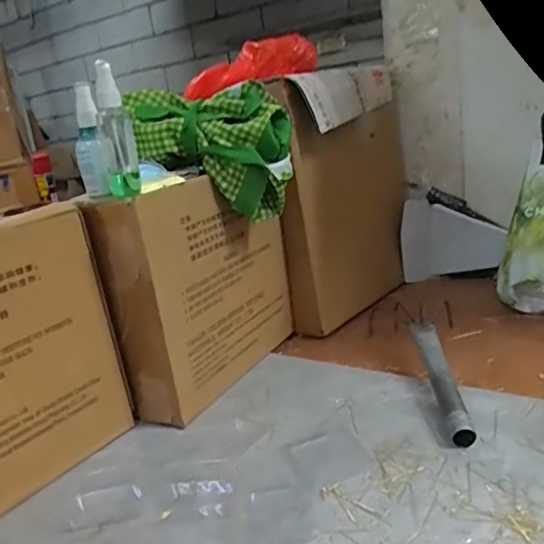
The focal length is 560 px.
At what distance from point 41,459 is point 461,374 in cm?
50.0

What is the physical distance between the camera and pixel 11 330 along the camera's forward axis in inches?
21.48

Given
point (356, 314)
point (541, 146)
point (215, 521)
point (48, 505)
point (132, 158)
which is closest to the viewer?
point (215, 521)

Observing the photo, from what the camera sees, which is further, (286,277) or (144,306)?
(286,277)

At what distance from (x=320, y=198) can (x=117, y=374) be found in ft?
1.27

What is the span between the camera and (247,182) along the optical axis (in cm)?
68.0

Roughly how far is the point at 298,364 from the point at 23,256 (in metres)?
0.40

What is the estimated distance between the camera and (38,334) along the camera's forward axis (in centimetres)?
56.6

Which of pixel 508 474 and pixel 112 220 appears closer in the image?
pixel 508 474

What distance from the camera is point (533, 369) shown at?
69.7cm

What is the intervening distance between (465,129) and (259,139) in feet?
1.57

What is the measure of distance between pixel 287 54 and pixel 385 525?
644 mm

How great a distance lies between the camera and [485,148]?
3.197 ft

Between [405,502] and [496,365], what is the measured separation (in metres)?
0.30

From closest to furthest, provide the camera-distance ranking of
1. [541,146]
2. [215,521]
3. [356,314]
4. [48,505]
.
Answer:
[215,521]
[48,505]
[541,146]
[356,314]

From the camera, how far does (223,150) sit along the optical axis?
67.3cm

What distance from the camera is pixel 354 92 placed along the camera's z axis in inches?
34.10

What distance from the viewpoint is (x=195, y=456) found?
60.0cm

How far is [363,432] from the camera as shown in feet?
1.97

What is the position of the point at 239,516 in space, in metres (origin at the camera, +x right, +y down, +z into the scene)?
(-0.029, 0.217, 0.497)

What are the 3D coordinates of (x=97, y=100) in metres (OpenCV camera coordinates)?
(-0.184, -0.180, 0.583)

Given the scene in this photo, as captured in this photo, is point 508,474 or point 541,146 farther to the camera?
point 541,146

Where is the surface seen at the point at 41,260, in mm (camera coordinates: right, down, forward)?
(-234, -12, 562)
